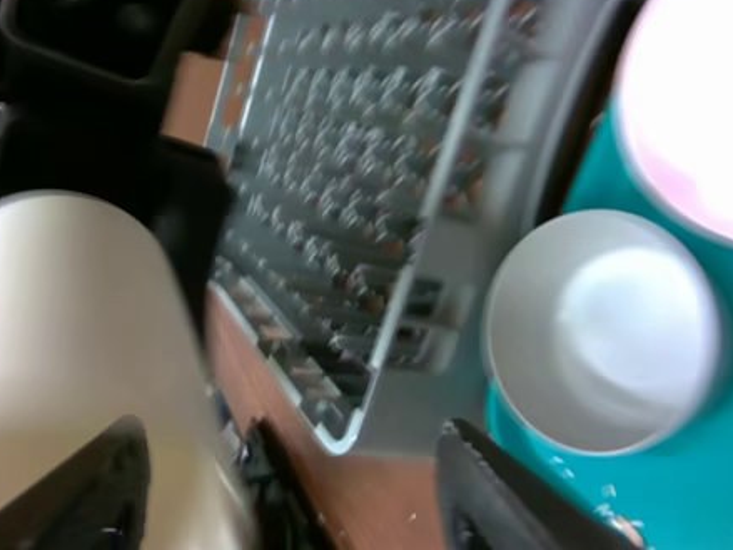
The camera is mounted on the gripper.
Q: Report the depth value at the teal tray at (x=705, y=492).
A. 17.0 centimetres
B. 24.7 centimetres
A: B.
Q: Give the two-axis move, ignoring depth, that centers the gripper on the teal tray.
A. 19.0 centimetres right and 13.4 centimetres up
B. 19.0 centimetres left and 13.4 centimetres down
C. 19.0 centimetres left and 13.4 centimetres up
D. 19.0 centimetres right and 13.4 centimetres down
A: D.
